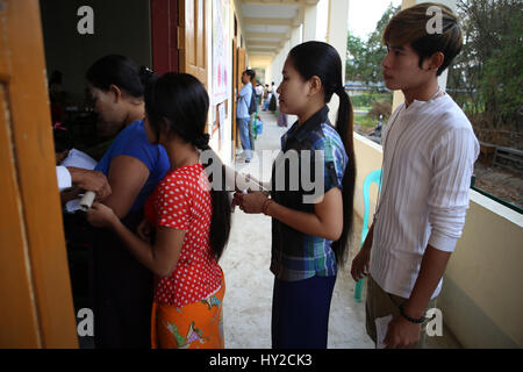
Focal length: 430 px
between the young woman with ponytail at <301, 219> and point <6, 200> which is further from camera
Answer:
It's the young woman with ponytail at <301, 219>.
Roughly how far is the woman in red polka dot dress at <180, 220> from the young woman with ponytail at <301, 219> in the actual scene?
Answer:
roughly 0.40 meters
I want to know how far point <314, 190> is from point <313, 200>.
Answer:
Around 0.04 meters.
